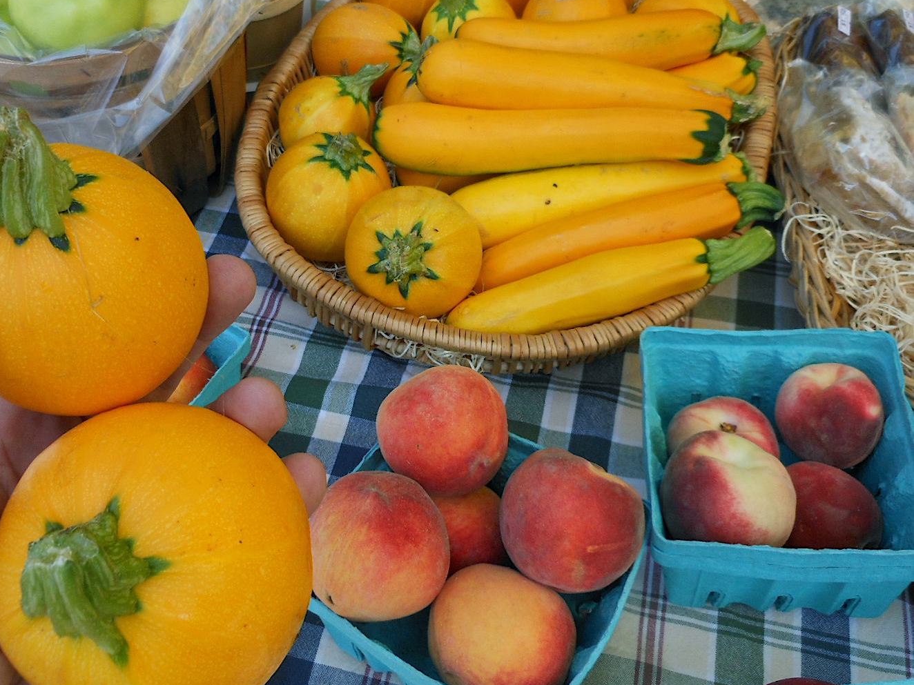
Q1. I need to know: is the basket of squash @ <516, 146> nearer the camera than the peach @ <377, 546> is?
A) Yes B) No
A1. B)

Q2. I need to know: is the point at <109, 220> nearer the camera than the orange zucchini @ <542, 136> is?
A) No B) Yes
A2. B)

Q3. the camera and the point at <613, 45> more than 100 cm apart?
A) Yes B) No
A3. B)

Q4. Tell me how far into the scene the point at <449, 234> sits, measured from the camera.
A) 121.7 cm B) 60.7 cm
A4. B)

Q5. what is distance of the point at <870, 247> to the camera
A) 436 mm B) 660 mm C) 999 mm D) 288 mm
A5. B)

